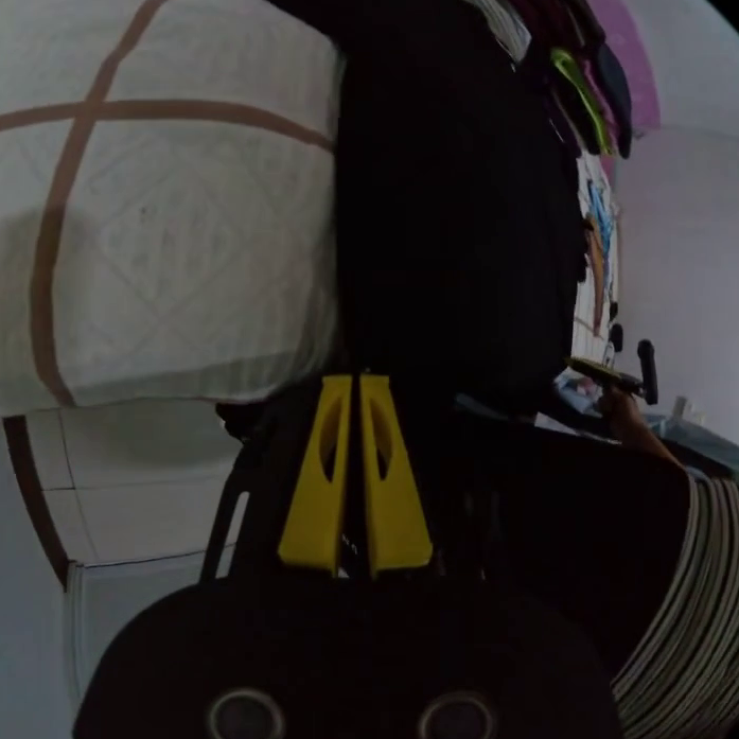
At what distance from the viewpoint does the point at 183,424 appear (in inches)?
32.31

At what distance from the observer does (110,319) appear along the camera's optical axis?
4.35 inches

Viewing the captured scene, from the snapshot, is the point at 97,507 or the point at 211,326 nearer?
the point at 211,326

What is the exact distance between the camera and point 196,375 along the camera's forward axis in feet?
0.513

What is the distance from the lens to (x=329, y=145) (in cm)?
16.1

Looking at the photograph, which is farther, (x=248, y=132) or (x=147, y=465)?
(x=147, y=465)

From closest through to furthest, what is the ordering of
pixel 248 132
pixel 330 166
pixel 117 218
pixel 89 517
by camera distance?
pixel 117 218
pixel 248 132
pixel 330 166
pixel 89 517

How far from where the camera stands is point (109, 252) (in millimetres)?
103

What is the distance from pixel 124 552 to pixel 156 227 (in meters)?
1.218

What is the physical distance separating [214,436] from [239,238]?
933 millimetres

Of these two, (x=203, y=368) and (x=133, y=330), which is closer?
(x=133, y=330)

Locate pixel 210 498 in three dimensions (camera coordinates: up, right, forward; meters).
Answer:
(-0.479, -0.583, 0.936)

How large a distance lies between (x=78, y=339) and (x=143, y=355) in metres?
0.037

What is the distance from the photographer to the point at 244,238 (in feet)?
0.474

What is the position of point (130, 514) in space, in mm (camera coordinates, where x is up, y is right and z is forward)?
(-490, -800, 723)

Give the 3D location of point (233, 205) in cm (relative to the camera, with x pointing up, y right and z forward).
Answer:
(9.0, -7.1, 13.6)

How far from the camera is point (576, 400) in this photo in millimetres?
750

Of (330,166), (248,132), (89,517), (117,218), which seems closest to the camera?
(117,218)

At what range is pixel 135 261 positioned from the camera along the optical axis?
0.367 ft

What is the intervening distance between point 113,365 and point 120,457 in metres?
0.881

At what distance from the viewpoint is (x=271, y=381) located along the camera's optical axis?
19.4 cm

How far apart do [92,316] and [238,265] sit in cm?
8.2

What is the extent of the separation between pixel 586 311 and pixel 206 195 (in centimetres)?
98.1
